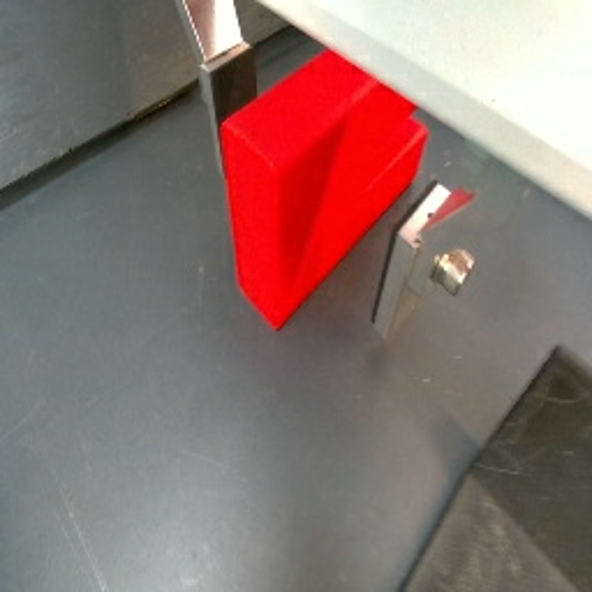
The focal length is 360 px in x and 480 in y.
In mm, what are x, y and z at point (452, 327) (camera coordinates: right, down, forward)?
(68, 10, 150)

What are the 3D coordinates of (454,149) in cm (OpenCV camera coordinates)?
(9.4, -6.3, 20.3)

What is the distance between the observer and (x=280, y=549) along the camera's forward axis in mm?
113

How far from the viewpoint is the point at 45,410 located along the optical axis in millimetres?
132

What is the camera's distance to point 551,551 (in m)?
0.106

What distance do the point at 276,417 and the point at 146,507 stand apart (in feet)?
0.158

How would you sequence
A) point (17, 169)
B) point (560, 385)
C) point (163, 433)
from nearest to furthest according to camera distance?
point (560, 385) < point (163, 433) < point (17, 169)

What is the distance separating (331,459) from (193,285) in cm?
8.0

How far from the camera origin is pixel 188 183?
18.6cm

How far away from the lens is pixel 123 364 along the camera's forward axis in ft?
0.460

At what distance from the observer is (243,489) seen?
0.121m

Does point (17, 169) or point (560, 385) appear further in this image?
point (17, 169)

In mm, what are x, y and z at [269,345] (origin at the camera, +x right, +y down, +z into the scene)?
(-8, 15, 145)

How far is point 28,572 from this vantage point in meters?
0.109

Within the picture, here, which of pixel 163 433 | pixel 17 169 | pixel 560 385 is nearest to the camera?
pixel 560 385

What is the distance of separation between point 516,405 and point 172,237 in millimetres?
146

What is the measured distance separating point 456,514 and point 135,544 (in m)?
0.101

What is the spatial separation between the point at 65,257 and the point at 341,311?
0.126 meters

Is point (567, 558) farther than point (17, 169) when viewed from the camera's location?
No

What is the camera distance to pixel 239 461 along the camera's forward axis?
125 millimetres

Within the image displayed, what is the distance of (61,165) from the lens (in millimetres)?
191

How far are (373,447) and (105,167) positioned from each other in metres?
0.170
